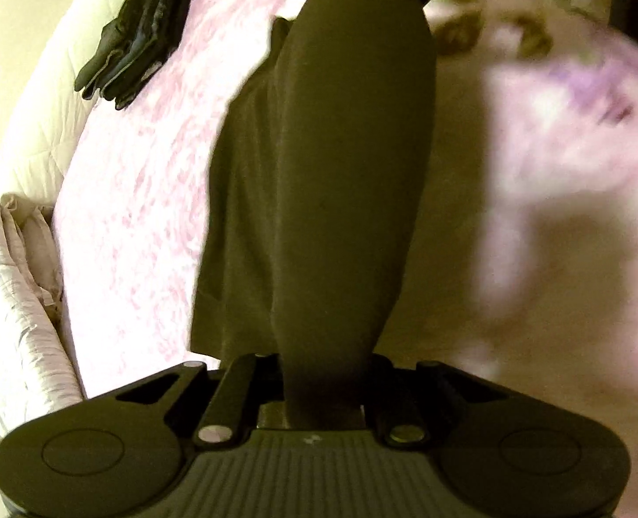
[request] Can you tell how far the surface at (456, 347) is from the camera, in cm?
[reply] Around 18.1 cm.
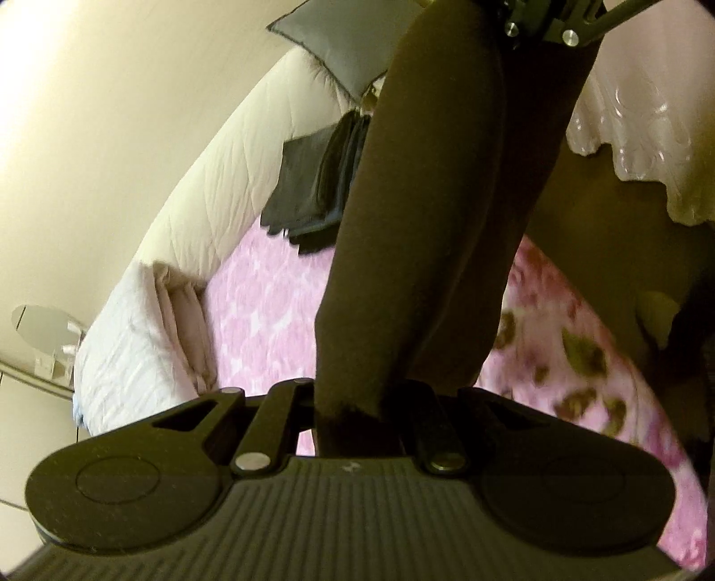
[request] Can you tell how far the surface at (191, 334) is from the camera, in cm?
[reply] Around 92.4 cm.
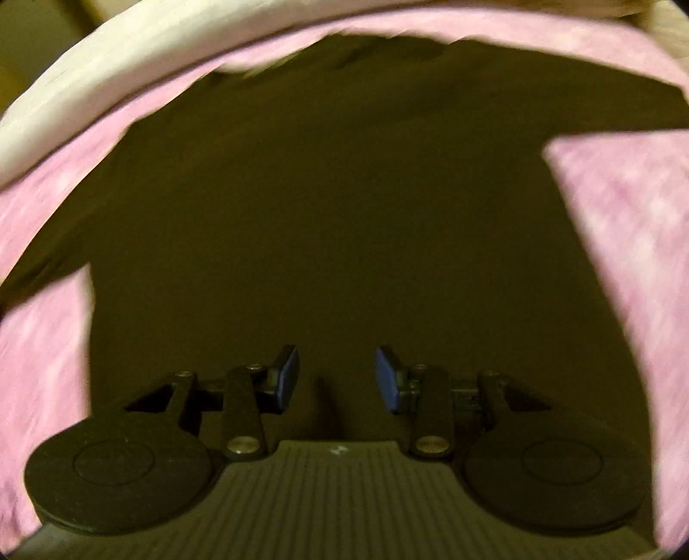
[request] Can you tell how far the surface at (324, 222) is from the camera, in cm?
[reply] Around 24.2 cm.
